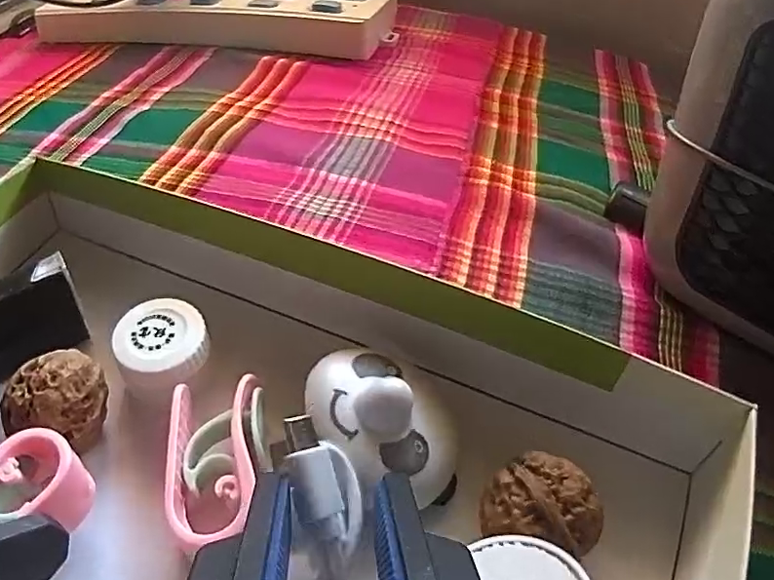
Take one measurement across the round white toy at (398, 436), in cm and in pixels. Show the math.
True span: about 4.6 cm
Edge pixels: (328, 355), (449, 496)
Span in the image = sqrt((449 - 328)^2 + (496 - 355)^2) = 186 px
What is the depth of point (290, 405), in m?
0.17
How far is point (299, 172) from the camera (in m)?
0.24
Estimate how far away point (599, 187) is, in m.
0.24
